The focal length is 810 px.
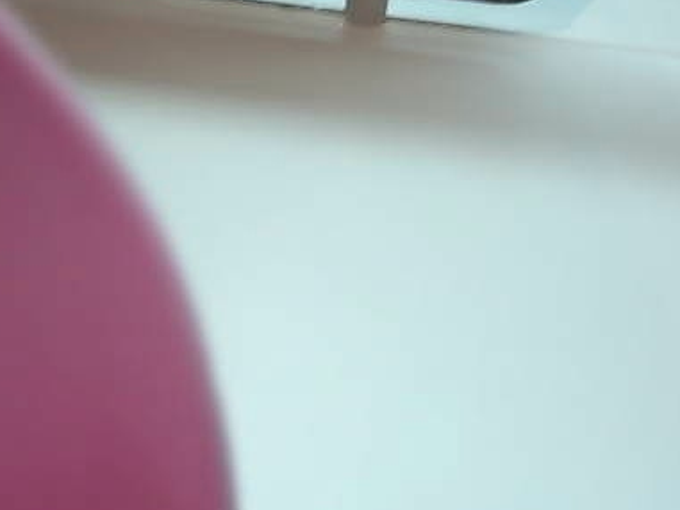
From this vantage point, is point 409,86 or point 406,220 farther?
point 409,86

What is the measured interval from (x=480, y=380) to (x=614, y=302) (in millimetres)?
70

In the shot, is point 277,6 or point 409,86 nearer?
point 409,86

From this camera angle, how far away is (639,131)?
0.407 meters

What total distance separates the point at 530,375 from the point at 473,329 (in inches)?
1.05

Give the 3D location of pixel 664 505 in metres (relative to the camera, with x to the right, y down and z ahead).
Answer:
(0.100, 0.078, 0.258)

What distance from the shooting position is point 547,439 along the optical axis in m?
0.272

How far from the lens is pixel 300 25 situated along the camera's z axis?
45.9cm

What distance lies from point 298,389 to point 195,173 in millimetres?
126

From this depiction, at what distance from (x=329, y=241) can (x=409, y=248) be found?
3.3 centimetres

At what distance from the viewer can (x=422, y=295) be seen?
0.315m

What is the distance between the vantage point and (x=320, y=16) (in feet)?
1.532

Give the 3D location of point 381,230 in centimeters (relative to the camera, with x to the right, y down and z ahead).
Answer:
(1.7, -1.0, 34.0)

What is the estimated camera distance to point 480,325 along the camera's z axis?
1.004 ft

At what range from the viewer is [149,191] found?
347mm

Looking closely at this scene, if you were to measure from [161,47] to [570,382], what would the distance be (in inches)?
10.80

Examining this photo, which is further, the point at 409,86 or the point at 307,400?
the point at 409,86

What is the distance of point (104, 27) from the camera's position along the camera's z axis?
1.451 feet

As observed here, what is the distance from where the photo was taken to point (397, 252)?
33.2cm

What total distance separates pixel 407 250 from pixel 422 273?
14mm

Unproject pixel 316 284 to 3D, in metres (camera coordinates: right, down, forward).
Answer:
(-0.009, 0.011, 0.315)

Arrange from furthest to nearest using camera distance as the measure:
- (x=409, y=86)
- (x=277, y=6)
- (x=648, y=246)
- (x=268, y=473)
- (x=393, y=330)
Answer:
(x=277, y=6) → (x=409, y=86) → (x=648, y=246) → (x=393, y=330) → (x=268, y=473)

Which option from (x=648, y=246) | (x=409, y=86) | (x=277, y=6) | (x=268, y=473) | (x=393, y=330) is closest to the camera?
(x=268, y=473)
